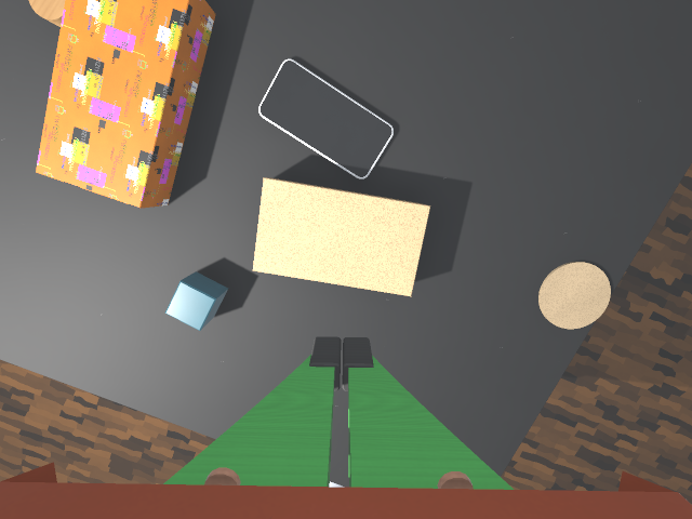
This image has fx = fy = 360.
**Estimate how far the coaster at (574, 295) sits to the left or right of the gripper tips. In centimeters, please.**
28.8 right

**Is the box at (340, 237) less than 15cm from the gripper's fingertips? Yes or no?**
No.

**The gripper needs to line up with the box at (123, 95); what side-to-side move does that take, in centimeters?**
21.5 left

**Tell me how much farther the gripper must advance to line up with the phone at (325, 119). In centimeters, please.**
30.8

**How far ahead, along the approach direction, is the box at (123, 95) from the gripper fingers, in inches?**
10.1

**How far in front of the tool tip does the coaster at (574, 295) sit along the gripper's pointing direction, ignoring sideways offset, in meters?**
0.312

